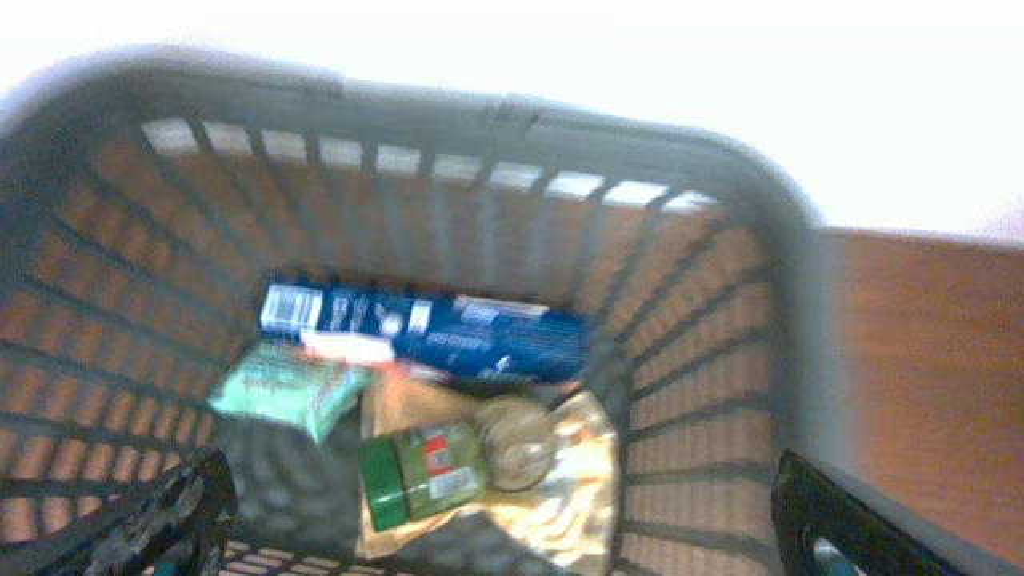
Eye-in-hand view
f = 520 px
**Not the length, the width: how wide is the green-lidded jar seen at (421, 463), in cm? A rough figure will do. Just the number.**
9

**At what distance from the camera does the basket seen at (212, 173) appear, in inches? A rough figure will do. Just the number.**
14

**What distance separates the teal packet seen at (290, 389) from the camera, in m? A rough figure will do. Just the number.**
0.43

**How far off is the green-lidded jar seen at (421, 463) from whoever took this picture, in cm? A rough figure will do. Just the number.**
39

